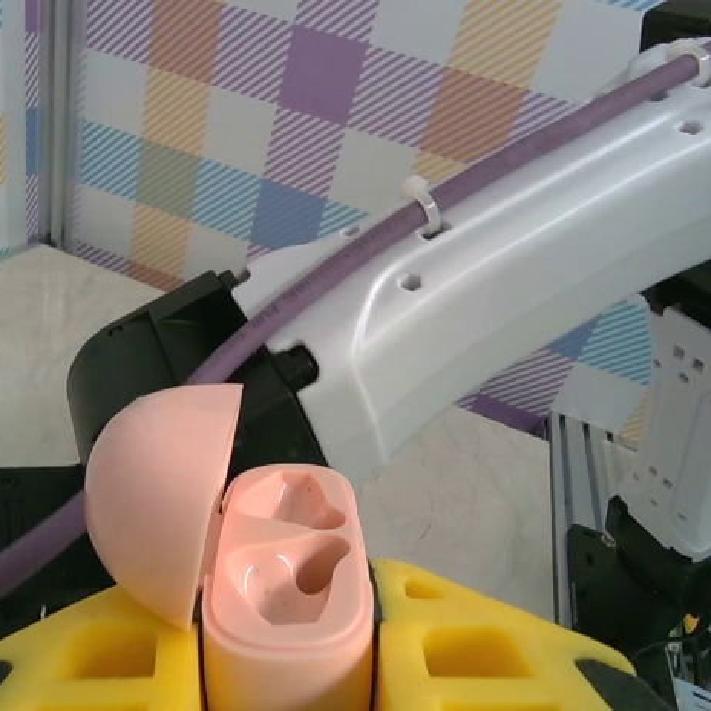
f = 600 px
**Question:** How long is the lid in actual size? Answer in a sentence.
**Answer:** I'd say 3.1 cm.

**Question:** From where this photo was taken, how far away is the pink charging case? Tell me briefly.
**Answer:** About 7.8 cm.

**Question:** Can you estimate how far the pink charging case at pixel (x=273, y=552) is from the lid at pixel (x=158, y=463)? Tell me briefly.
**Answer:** Around 1.9 cm, point to point.

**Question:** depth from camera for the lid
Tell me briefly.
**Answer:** Estimated at 8.0 cm.

